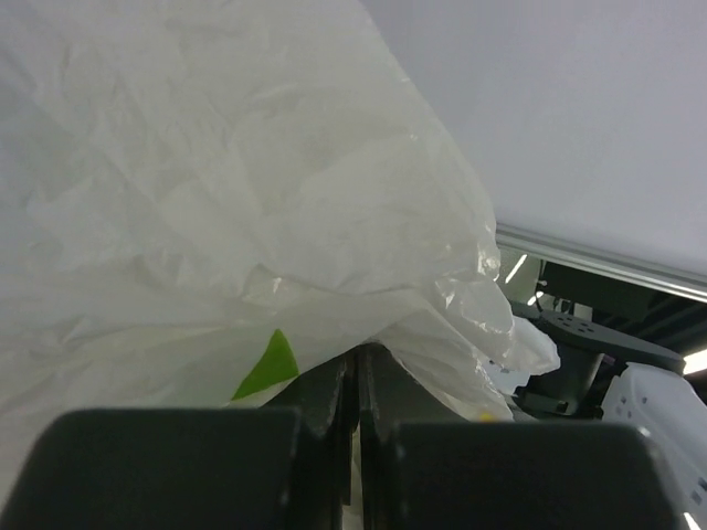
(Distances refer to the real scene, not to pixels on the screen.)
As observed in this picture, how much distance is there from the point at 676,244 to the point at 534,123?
0.327m

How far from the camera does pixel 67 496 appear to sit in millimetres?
30

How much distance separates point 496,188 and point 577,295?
1.052 feet

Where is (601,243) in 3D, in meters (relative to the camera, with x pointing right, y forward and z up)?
(0.399, 0.710, 0.038)

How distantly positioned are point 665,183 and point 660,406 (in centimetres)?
37.9

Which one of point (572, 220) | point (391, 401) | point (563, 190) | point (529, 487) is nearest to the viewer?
point (529, 487)

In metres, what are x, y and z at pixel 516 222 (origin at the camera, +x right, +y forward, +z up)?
(0.263, 0.726, 0.074)

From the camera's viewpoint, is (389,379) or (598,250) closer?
(389,379)

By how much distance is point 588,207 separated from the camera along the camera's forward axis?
648mm

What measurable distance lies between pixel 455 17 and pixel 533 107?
14.9 centimetres

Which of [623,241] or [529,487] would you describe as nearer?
[529,487]

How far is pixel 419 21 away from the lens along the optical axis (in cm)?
47.1

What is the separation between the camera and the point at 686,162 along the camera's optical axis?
529 millimetres

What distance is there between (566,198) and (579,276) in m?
0.236

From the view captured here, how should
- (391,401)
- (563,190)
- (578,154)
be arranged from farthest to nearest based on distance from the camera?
(563,190), (578,154), (391,401)

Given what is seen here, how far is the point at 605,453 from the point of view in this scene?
0.032 metres

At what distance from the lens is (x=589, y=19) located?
1.371 ft

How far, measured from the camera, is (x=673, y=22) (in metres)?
0.400

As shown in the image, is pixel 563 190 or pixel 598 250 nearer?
pixel 563 190

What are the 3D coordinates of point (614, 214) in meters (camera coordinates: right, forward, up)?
(0.383, 0.645, 0.078)

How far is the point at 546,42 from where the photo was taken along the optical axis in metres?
0.451

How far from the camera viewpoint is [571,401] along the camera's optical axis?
39.1cm

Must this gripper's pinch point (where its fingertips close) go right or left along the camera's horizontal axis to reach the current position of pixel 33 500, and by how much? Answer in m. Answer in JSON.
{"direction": "left", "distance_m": 0.021}

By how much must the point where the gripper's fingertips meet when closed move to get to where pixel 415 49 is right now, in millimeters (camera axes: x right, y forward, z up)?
(67, 353, 273)

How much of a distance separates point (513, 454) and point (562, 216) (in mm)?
728

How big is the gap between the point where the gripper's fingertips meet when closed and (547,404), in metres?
0.317

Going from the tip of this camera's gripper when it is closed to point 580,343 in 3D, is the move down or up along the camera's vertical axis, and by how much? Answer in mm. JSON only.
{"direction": "down", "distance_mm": 48}
